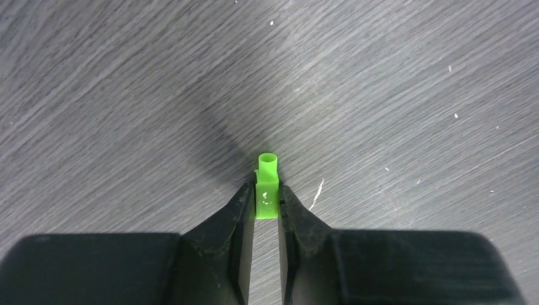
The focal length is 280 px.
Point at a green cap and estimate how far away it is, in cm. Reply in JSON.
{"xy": [266, 187], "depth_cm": 13.6}
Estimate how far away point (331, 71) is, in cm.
11.9
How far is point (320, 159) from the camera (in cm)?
14.4
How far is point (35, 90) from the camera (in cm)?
11.0
